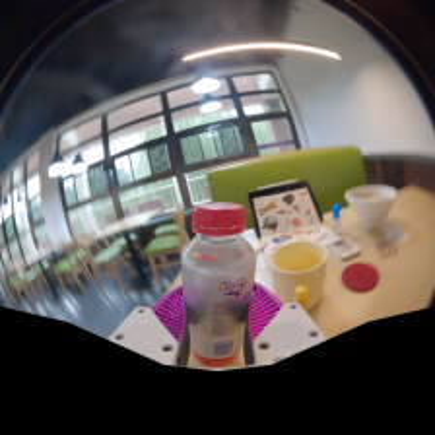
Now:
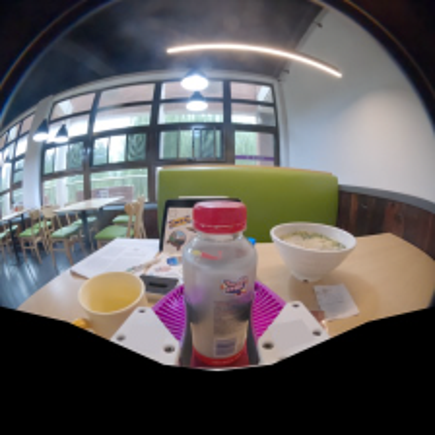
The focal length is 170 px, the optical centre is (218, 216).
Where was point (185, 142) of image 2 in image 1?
[207, 144]
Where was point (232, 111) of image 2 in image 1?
[242, 105]
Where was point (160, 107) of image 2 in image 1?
[172, 116]
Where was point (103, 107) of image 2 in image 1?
[114, 128]
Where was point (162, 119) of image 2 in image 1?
[177, 127]
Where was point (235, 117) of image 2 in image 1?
[247, 110]
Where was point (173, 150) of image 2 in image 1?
[198, 154]
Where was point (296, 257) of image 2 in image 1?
[368, 209]
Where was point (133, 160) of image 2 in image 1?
[159, 172]
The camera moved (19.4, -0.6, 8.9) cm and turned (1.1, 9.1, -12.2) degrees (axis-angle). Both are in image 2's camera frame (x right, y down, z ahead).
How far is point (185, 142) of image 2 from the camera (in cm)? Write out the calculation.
In image 1: (207, 144)
Lens distortion: too large to triangulate
Estimated depth ≈ 269.9 cm
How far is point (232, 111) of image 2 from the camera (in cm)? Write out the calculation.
In image 1: (242, 105)
Lens distortion: too large to triangulate
Estimated depth ≈ 260.7 cm
